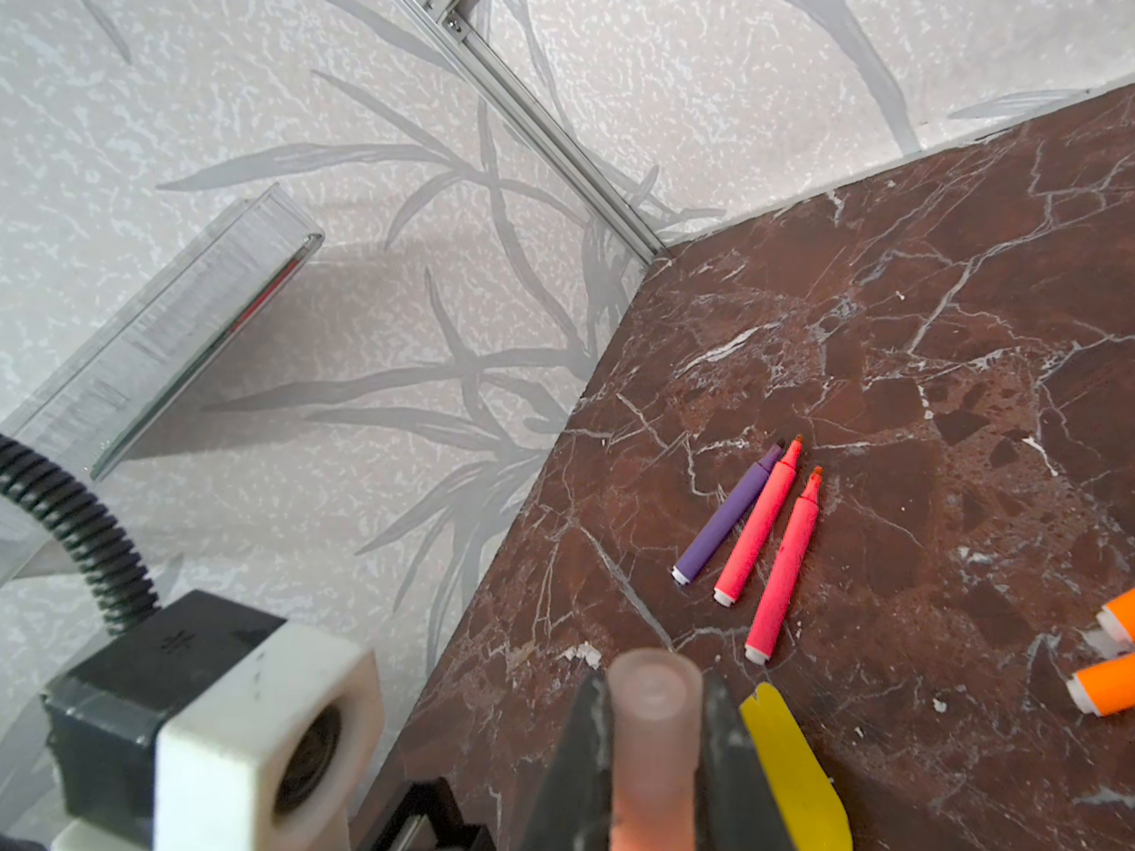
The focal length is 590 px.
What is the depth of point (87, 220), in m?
0.515
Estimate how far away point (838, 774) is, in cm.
29.2
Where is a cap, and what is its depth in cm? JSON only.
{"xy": [652, 743], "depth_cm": 8.4}
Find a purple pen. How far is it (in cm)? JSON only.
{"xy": [727, 511], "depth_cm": 43.2}
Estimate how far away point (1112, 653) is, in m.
0.249
